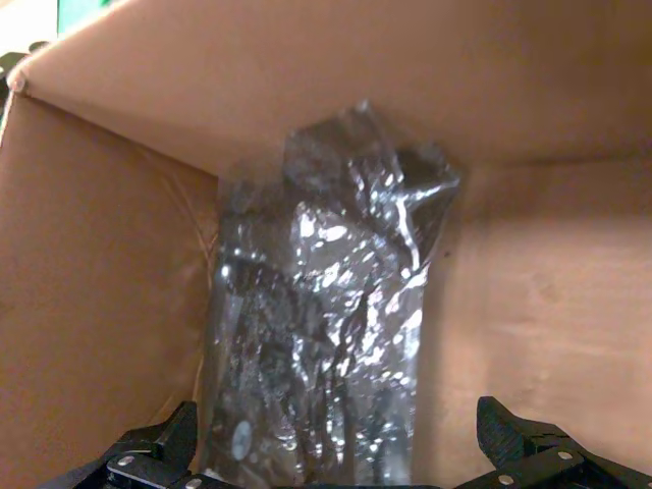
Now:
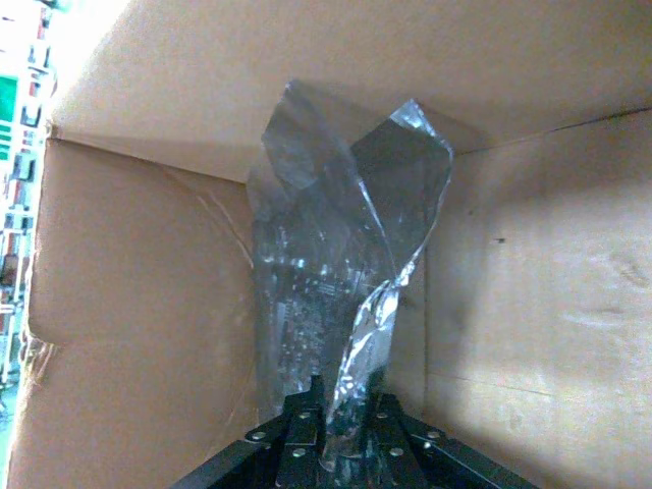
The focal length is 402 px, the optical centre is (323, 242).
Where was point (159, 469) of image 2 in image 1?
[87, 452]
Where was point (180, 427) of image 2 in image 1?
[115, 410]
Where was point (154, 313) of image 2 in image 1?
[103, 290]
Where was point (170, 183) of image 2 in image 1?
[137, 161]
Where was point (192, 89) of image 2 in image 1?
[194, 73]
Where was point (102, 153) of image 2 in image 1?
[72, 119]
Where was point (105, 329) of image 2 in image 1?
[50, 300]
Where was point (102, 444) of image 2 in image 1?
[30, 422]
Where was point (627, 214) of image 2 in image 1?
[549, 243]
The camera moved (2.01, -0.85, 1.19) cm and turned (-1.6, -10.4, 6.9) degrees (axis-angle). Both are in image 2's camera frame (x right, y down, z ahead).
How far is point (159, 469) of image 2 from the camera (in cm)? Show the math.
Match in image 1: (87, 452)
Lens distortion: small
With the camera's turn undone = (87, 452) rotated by (1.6, 10.4, -6.9) degrees = (202, 443)
Parallax in x = 202 - 159 = 43 px
Pixels from centre = 202 - 323 = -121 px
Depth = (focal length * move right - pixels from centre * move ahead) / parallax = (402 * 2.01 - (-121) * 1.19) / 43 = (808.02 - (-143.99)) / 43 = 952.01 / 43 = 22.1 cm
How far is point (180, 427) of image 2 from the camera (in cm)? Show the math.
Match in image 1: (115, 410)
Lens distortion: small
With the camera's turn undone = (115, 410) rotated by (1.6, 10.4, -6.9) degrees = (221, 404)
Parallax in x = 221 - 180 = 41 px
Pixels from centre = 221 - 323 = -102 px
Depth = (focal length * move right - pixels from centre * move ahead) / parallax = (402 * 2.01 - (-102) * 1.19) / 41 = (808.02 - (-121.38)) / 41 = 929.4 / 41 = 22.7 cm
